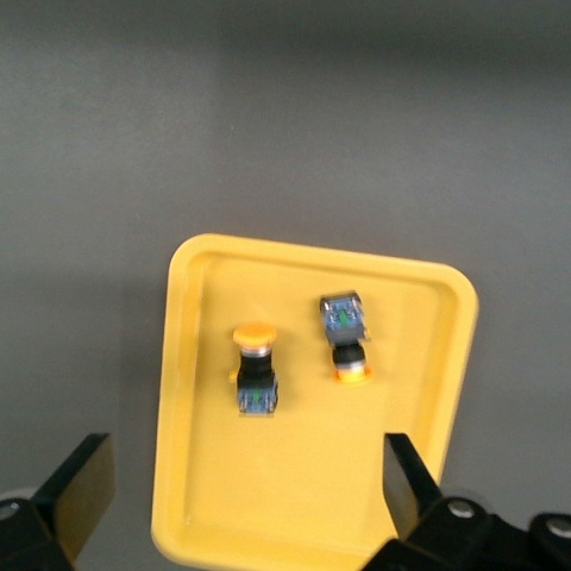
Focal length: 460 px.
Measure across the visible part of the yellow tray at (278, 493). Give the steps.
True span ≈ 26.8 cm
Opposite edges: (161, 395), (450, 431)
Span in pixels = √((450 − 161)² + (431 − 395)²) = 291 px
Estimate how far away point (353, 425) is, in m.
0.45
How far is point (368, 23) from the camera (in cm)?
38.2
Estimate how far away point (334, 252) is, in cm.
39.2
